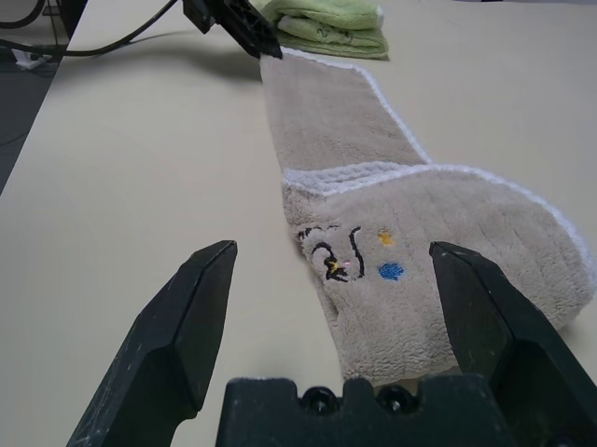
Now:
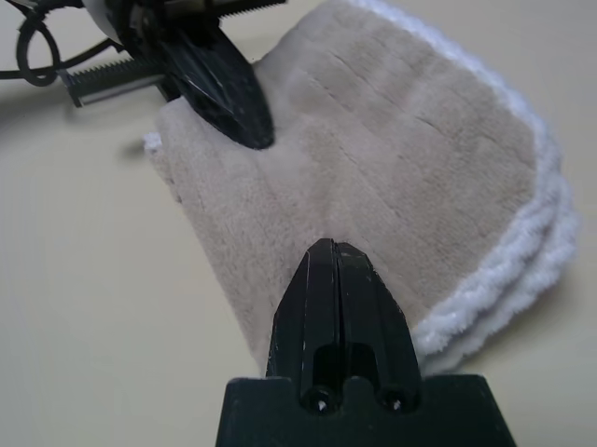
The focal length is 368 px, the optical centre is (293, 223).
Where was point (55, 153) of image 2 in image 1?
[152, 126]
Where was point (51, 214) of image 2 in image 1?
[153, 164]
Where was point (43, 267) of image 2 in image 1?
[150, 194]
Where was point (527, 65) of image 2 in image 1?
[480, 144]
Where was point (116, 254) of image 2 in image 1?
[199, 196]
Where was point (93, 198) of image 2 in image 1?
[182, 161]
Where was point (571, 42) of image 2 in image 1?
[512, 136]
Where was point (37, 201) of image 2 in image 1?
[142, 154]
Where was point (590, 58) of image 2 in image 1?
[520, 149]
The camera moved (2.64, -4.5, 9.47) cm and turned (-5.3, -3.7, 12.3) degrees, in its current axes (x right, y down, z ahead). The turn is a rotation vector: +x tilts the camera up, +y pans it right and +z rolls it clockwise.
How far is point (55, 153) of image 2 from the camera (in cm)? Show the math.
Match in image 1: (152, 126)
Lens distortion: small
Corrected for the turn = (152, 126) rotated by (5.3, 3.7, -12.3) degrees = (154, 122)
Disparity in x = 154 - 55 = 99 px
Pixels from centre = 154 - 293 = -139 px
Depth = (focal length * move right - pixels from centre * move ahead) / disparity = (368 * 2.64 - (-139) * 9.47) / 99 = (971.52 - (-1316.33)) / 99 = 2287.85 / 99 = 23.1 cm
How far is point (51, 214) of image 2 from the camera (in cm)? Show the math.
Match in image 1: (153, 164)
Lens distortion: small
Corrected for the turn = (153, 164) rotated by (5.3, 3.7, -12.3) degrees = (165, 159)
Disparity in x = 165 - 51 = 114 px
Pixels from centre = 165 - 293 = -128 px
Depth = (focal length * move right - pixels from centre * move ahead) / disparity = (368 * 2.64 - (-128) * 9.47) / 114 = (971.52 - (-1212.16)) / 114 = 2183.68 / 114 = 19.2 cm
